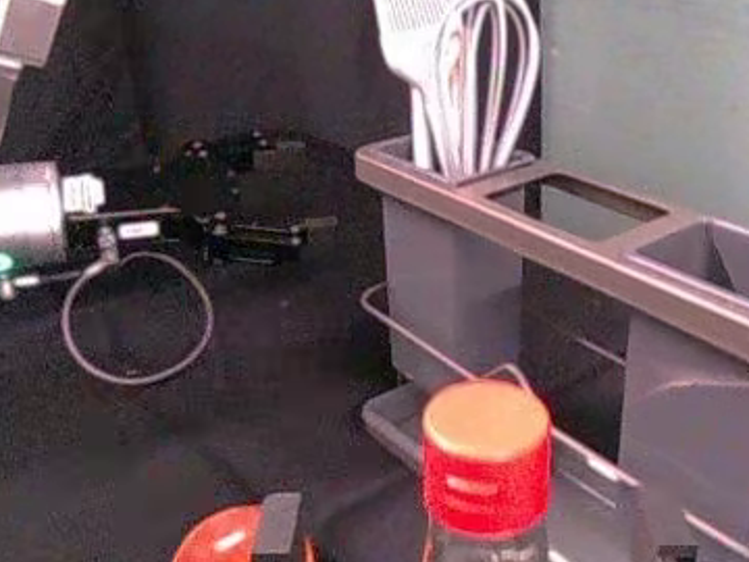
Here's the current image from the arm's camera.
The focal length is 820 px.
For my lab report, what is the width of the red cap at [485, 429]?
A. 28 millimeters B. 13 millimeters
A
